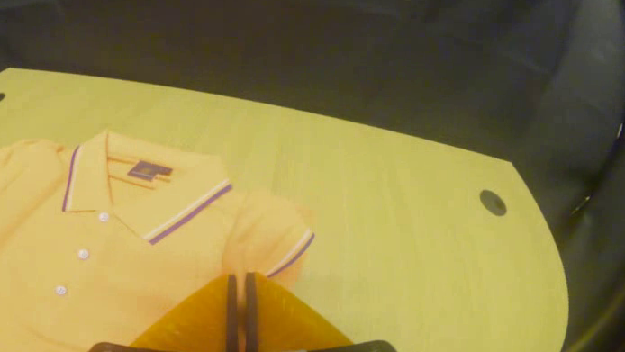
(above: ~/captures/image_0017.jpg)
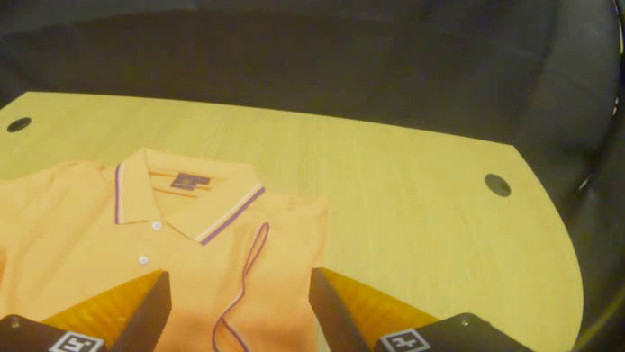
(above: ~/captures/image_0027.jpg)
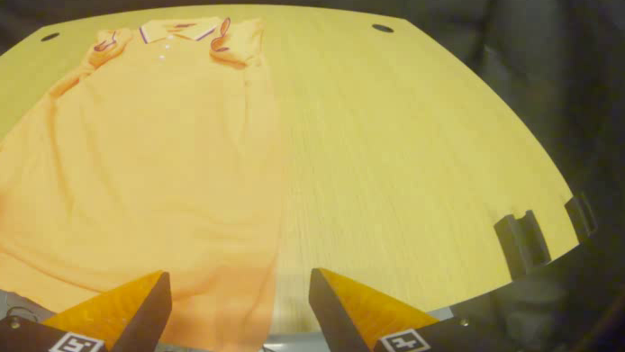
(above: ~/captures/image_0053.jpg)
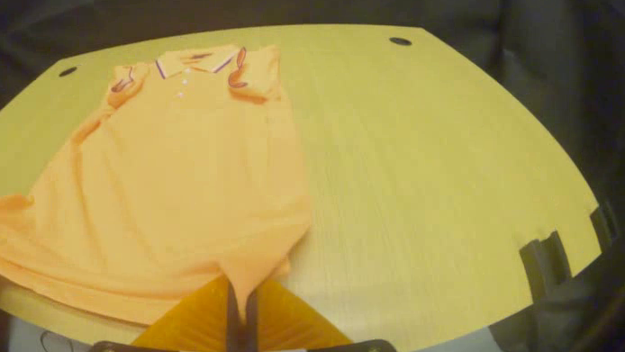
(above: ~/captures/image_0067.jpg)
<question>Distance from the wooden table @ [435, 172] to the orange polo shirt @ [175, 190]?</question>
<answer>Around 27.1 cm, point to point.</answer>
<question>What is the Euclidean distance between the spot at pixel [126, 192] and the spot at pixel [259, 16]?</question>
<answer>Somewhere around 61.3 cm.</answer>
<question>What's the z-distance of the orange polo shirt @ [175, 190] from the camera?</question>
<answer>It's 25.6 cm away.</answer>
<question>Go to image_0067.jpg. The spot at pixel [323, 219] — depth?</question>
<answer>Looks like 24.9 cm.</answer>
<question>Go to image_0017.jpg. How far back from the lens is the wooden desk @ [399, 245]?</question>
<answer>About 25.8 cm.</answer>
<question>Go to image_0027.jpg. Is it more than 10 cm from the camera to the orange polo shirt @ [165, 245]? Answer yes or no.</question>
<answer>Yes.</answer>
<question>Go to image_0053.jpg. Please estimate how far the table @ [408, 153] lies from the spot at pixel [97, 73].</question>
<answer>Approximately 42.1 cm.</answer>
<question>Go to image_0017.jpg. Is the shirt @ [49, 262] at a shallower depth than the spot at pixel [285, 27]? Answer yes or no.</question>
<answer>Yes.</answer>
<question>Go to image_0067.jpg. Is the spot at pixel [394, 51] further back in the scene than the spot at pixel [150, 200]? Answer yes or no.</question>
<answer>Yes.</answer>
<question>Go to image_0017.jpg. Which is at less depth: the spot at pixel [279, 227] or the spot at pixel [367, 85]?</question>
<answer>The spot at pixel [279, 227] is nearer the lens.</answer>
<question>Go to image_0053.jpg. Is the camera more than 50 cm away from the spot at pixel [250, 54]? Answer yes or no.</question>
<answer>No.</answer>
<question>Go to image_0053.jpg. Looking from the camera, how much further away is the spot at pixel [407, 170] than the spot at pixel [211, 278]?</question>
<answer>Roughly 10.2 cm.</answer>
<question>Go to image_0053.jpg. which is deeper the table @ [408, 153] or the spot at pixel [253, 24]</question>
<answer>The spot at pixel [253, 24] is further away.</answer>
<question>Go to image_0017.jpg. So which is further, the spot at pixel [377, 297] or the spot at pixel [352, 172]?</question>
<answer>Probably the spot at pixel [352, 172].</answer>
